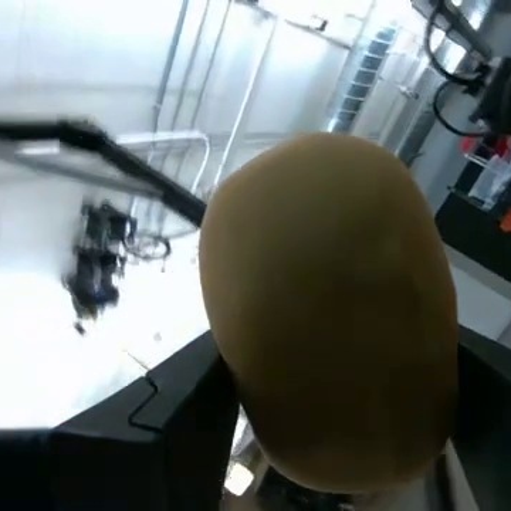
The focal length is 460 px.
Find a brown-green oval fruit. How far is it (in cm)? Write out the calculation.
Position in the image: (328, 297)
Opposite edges: (221, 355), (451, 275)
Span in the image = sqrt((451 - 221)^2 + (355 - 275)^2) = 244 px
Actual span: about 4.3 cm
Depth = focal length * actual span / span in the image = 460 * 4.3 / 244 = 8.1 cm
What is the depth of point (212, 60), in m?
2.74
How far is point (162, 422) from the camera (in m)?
0.06
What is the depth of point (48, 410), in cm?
325.8
